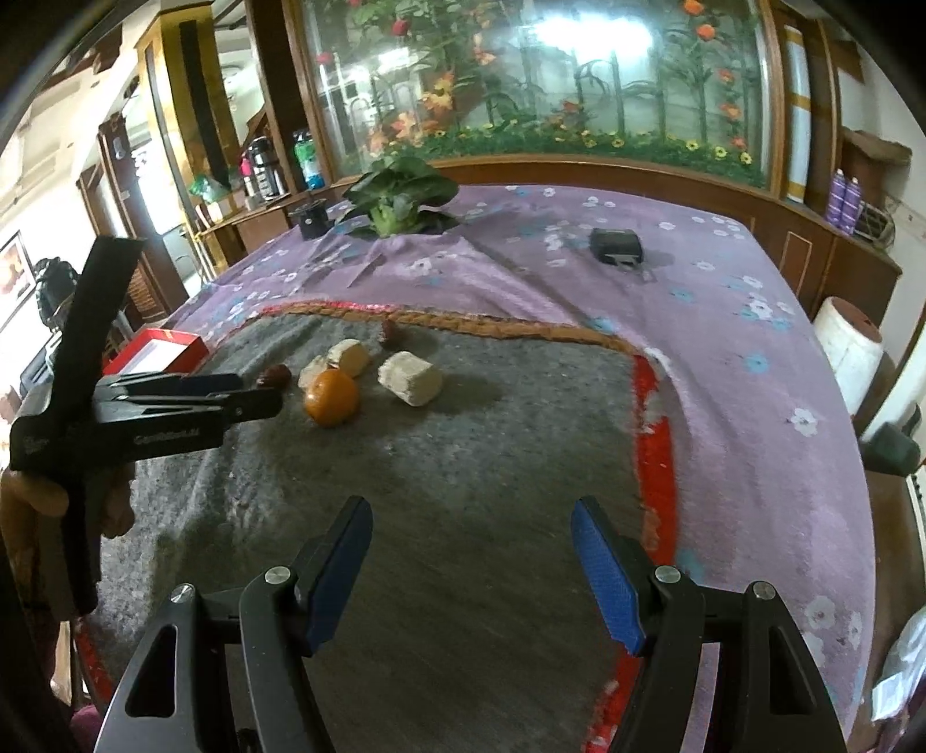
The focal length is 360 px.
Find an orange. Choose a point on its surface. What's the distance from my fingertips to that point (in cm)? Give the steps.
Where the fingertips would meet: at (470, 510), depth ≈ 12.9 cm
Orange: at (333, 398), depth ≈ 19.2 cm
Forward = object depth − fingertip depth = 19.2 − 12.9 = 6.3 cm
Right of the fingertips ≈ -7.7 cm
Down from the fingertips ≈ -4.4 cm
Total distance = √(forward² + right² + down²) = √(6.3² + (-7.7)² + (-4.4)²) = 10.9 cm
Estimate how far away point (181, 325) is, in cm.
42.1
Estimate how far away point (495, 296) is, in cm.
27.5
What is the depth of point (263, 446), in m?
0.204
